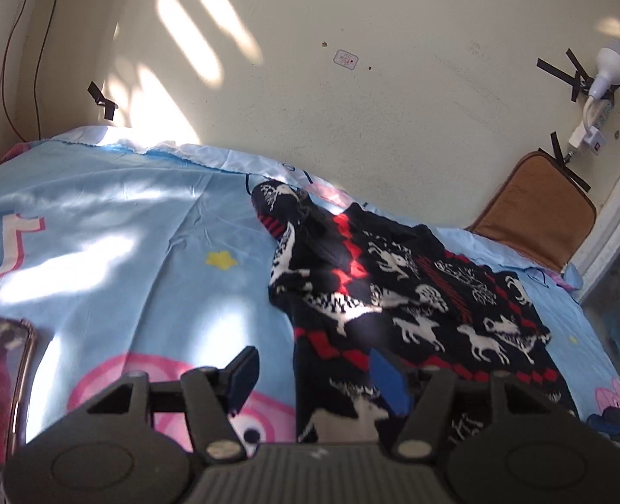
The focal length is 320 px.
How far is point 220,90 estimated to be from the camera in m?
0.427

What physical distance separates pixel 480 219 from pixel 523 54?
338 millimetres

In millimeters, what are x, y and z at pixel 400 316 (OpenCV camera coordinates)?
(82, 58, 279)

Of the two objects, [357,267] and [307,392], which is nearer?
[307,392]

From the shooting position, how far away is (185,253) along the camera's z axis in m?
0.255

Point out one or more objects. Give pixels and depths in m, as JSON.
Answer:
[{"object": "light-blue cartoon bedsheet", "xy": [138, 249], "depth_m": 0.236}, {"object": "brown cushion", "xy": [536, 209], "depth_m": 0.540}, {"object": "dark reindeer-patterned knit garment", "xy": [402, 292], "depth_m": 0.287}]

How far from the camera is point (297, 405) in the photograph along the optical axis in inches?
6.69

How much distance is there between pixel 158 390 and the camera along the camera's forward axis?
0.083 metres

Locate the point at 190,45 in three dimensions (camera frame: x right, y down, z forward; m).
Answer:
(-0.177, -0.307, 0.380)

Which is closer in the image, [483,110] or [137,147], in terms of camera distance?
[137,147]

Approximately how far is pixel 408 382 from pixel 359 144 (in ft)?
1.490

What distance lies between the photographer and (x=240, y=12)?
36.0 cm

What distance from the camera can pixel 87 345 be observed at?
0.152 m

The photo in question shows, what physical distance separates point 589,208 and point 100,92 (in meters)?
1.024

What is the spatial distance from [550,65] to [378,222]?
1.539 ft

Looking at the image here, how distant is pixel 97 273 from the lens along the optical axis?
19.9 cm

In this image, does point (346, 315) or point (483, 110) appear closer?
point (346, 315)

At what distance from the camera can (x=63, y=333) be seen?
14.9cm
